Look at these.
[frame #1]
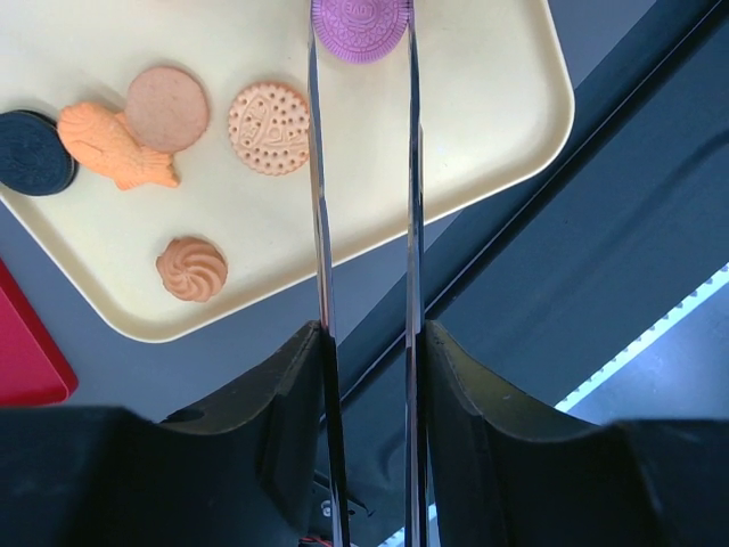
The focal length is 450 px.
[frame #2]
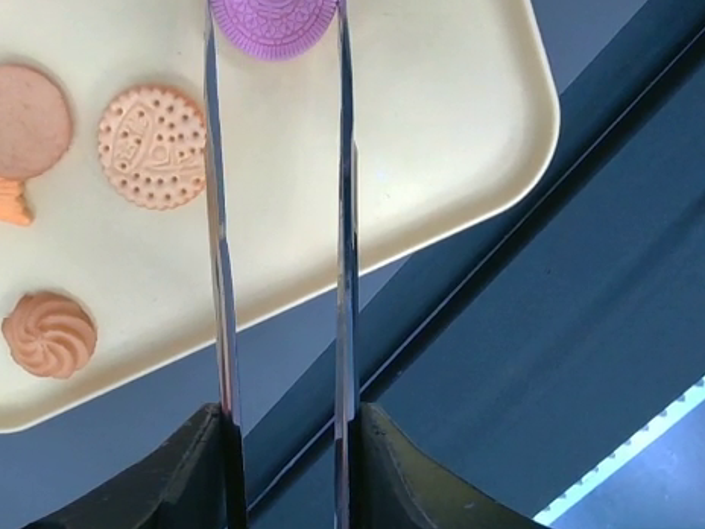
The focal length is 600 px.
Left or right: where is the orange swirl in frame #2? left
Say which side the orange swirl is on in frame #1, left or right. left
